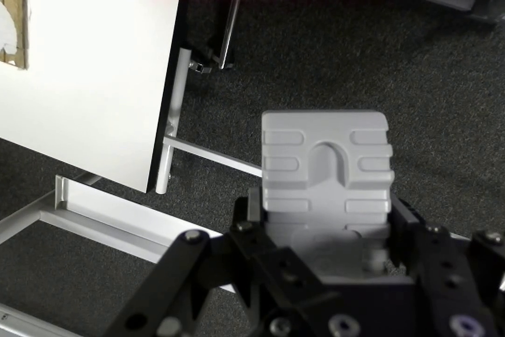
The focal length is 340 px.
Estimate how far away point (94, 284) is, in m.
1.851
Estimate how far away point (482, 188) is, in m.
1.227
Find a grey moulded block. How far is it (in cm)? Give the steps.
Position in the image: (327, 149)
Endpoints: (262, 195), (389, 195)
Apparent span = 389 − 262 = 127 px
Actual span ≈ 5.5 cm
Distance = focal length × actual span ÷ apparent span = 340 × 5.5 ÷ 127 = 14.7 cm
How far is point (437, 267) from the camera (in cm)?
9.7
